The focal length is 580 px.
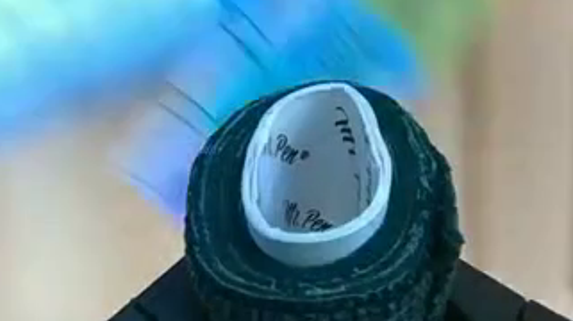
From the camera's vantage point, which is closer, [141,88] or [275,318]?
[275,318]

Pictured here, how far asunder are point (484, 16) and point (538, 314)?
159 millimetres

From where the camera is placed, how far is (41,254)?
22.5cm

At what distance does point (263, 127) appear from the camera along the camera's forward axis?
75 mm

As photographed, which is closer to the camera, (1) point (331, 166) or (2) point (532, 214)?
(1) point (331, 166)

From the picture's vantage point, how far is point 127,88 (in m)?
0.212

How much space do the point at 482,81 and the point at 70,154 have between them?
15.6 cm

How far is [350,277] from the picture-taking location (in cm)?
6.6

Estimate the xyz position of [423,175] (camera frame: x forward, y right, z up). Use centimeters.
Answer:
(7.2, 1.7, -0.2)

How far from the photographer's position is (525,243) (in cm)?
22.8

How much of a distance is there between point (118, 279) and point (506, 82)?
0.543ft

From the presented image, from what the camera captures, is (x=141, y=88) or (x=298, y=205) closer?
(x=298, y=205)

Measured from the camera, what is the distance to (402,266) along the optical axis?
0.066 meters

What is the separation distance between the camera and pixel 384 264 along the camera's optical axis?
6.6 centimetres

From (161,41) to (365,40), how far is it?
69mm

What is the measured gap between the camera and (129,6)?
167mm

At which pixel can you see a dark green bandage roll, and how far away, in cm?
[323, 263], 6.7 cm

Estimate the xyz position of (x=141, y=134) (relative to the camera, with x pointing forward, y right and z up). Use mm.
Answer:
(216, -54, 10)
